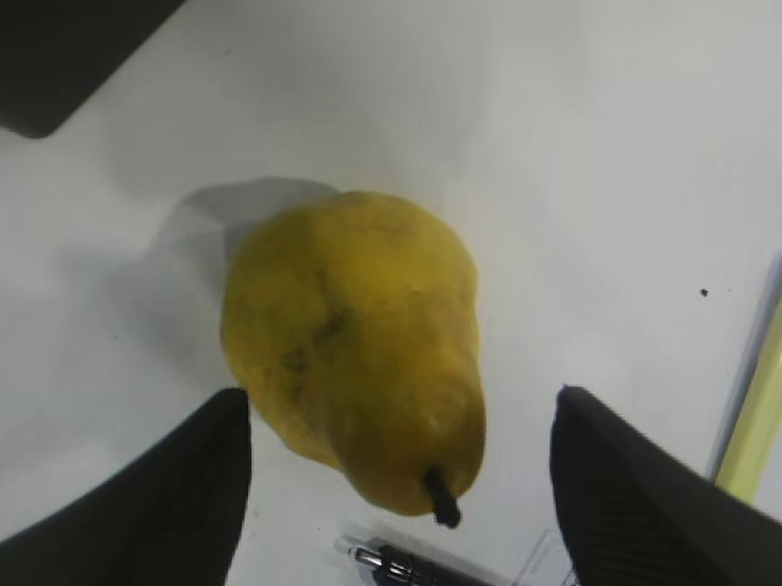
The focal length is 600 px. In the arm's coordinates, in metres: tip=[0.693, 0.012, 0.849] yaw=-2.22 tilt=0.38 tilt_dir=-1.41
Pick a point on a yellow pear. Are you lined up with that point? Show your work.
Yellow pear: at (351, 329)
Where the gripper would land: (403, 430)
Offset right in the picture ≈ -0.010 m
Offset up in the picture ≈ 0.020 m
Picture right, in the arm's axes = (cos(yaw), sin(yaw)) = (cos(-2.22), sin(-2.22)) = (-0.605, -0.797)
Picture up, in the arm's axes = (-sin(yaw), cos(yaw)) = (0.797, -0.605)
Move = offset right · picture right + offset up · picture up = -0.010 · (-0.605, -0.797) + 0.020 · (0.797, -0.605) = (0.022, -0.004) m
Target = tip + move = (0.693, 0.012) + (0.022, -0.004) = (0.715, 0.008) m
Length of the move = √(0.022² + (-0.004)²) = 0.022 m
Lined up (within 0.02 m)? 0.022 ≥ 0.02, so no
